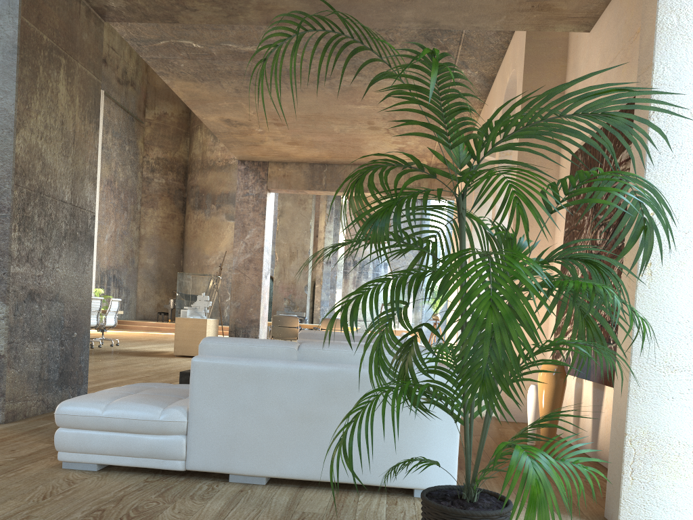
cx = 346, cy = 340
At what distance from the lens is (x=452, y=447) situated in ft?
9.47

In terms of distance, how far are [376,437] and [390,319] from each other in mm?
992

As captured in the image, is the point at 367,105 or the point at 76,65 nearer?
the point at 76,65

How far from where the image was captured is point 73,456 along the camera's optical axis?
120 inches

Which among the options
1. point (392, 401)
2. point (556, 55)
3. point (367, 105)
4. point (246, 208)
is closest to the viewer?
point (392, 401)

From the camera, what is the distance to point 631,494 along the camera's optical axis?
2612 mm

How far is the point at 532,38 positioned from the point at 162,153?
2355 cm

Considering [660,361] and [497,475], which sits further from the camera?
[497,475]

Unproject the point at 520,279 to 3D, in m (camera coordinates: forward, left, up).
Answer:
(1.53, -0.45, 0.16)

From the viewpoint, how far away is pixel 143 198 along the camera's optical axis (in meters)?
25.8

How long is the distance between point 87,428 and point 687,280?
114 inches

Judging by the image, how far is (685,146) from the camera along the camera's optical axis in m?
2.55

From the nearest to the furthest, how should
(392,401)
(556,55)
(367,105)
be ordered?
(392,401)
(556,55)
(367,105)

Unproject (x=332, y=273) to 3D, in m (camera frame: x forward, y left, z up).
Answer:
(19.57, 0.46, 2.21)

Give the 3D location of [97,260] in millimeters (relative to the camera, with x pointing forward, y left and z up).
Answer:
(22322, 9360, 3006)

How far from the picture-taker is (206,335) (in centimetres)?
1088

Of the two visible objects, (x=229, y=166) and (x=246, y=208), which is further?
(x=229, y=166)

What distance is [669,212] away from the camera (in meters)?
1.89

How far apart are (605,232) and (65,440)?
137 inches

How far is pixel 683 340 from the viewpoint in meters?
2.58

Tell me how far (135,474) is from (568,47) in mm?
5113

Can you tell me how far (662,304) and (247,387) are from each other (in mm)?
1937

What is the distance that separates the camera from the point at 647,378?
8.51 feet
